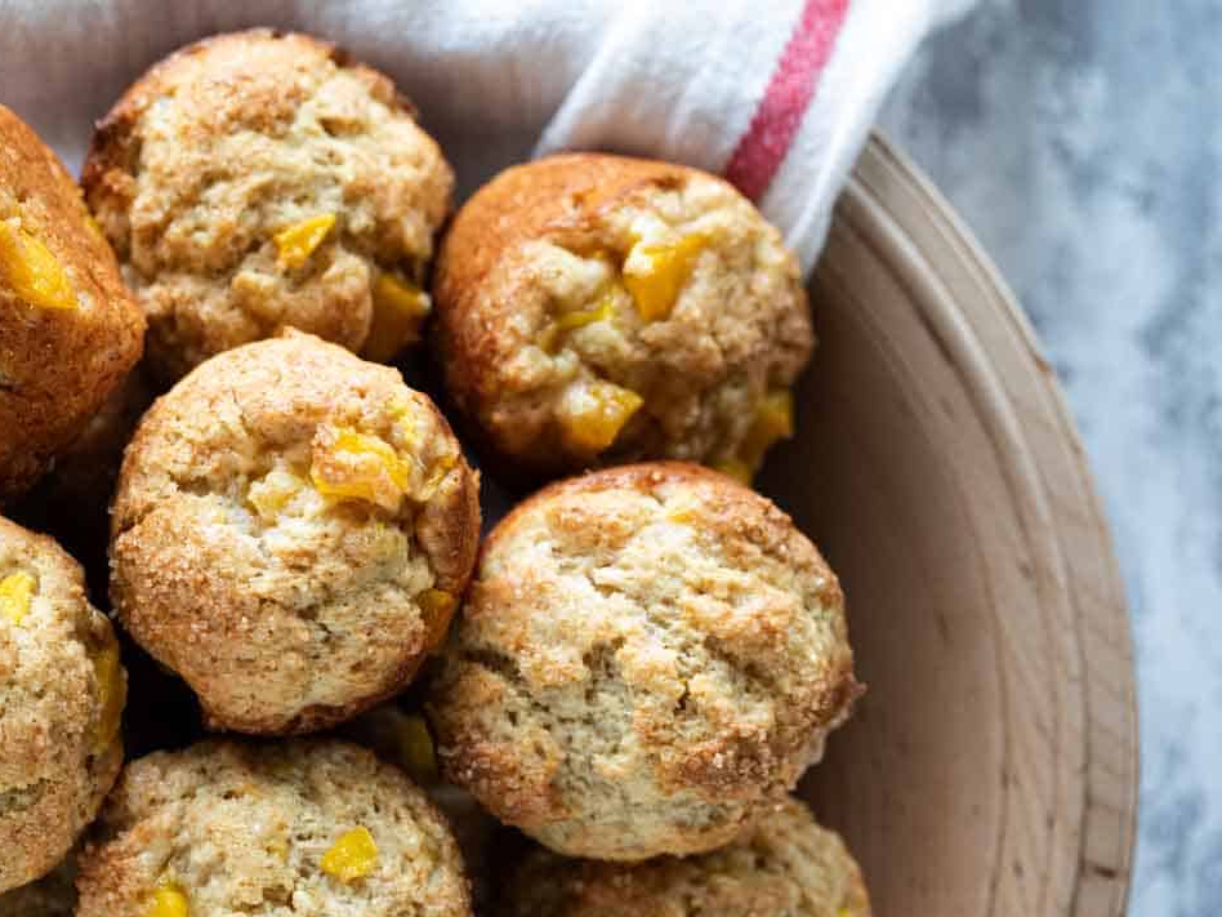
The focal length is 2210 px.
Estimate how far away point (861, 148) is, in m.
0.42
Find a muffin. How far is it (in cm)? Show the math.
Position in the image: (641, 664)
Edge pixels: (449, 775), (820, 559)
Span in the image = √((820 − 449)² + (775 − 559)²) = 429 px
Physical span ≈ 7.1 cm
Depth = focal length × physical span / span in the image = 2210 × 7.1 / 429 = 36.6 cm
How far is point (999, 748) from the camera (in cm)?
42.2
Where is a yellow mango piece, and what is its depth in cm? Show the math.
Position in the image: (108, 691)
Edge pixels: (103, 747), (111, 637)
Span in the image = √((111 − 103)² + (747 − 637)²) = 110 px
Physical span ≈ 1.8 cm
Depth = focal length × physical span / span in the image = 2210 × 1.8 / 110 = 36.2 cm
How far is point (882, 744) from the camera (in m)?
0.44
